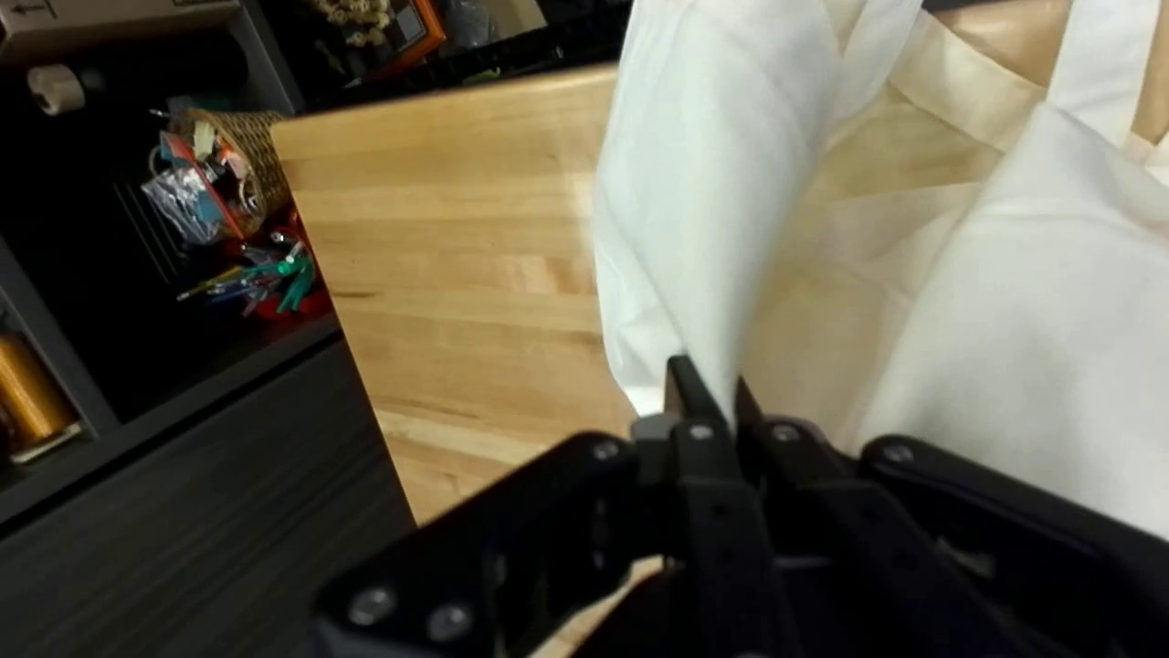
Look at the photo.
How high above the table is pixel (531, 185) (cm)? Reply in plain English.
Pixel (531, 185) is 0.0 cm above the table.
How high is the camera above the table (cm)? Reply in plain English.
The lens's height over the table is 31.9 cm.
